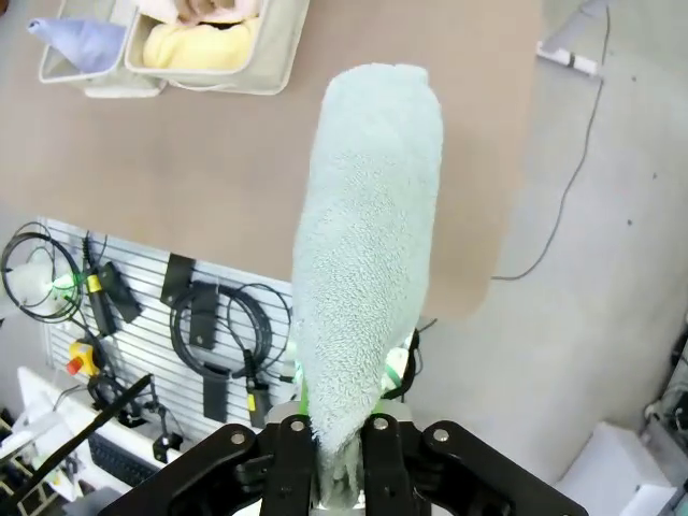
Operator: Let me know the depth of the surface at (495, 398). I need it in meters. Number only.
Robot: 1.536
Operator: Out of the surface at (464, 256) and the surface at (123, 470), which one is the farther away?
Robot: surface at (123, 470)
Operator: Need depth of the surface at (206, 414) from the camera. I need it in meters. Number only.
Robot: 0.846
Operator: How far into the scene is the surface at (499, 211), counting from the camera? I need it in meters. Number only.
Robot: 0.533
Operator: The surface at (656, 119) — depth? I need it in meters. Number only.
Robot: 1.181
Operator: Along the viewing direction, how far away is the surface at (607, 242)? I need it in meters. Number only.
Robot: 1.329
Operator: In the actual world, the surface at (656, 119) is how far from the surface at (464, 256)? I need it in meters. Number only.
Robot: 1.438
